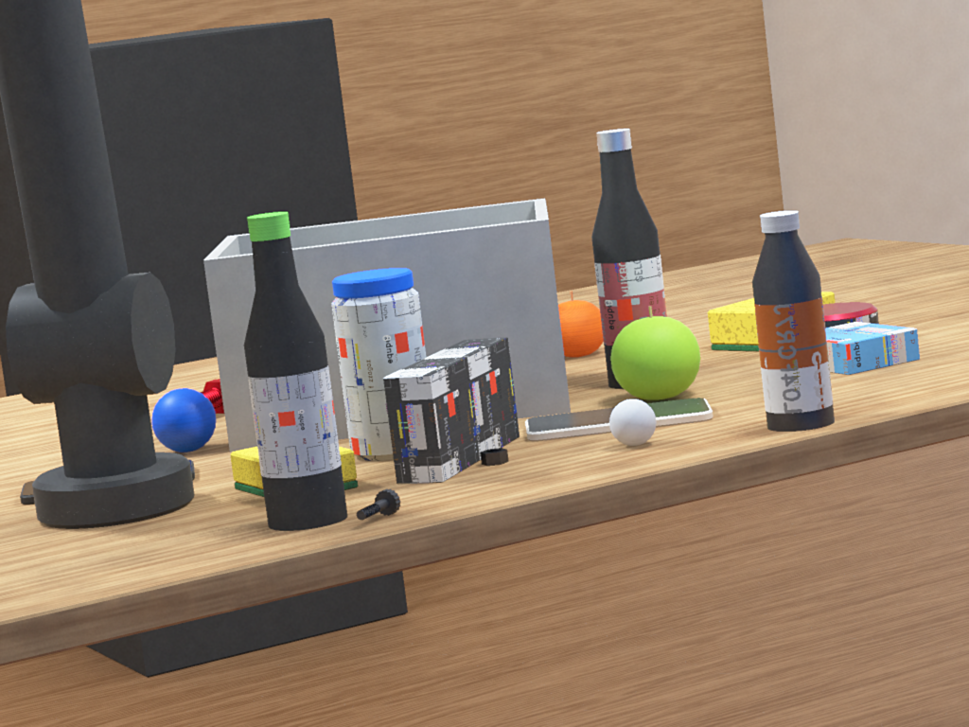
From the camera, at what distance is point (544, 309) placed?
228.3 cm

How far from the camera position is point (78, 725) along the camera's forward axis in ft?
13.133

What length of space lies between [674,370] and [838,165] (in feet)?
15.665

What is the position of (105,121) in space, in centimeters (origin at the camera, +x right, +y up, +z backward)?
(-59.3, 37.9, -412.6)

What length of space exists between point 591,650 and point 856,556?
623 millimetres

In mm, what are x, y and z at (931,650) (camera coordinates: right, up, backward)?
(653, -419, -3848)

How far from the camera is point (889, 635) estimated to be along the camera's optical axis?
3955mm

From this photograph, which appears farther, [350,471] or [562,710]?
[562,710]

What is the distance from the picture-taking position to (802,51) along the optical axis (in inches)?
274.85

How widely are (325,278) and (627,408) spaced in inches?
13.05

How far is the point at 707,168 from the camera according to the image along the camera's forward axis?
697.6 cm

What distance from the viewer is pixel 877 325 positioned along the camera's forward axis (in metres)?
2.390

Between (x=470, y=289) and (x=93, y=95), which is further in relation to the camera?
(x=470, y=289)

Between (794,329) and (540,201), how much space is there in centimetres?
43.7

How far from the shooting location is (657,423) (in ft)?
7.137

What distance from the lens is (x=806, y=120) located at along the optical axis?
7.018 meters
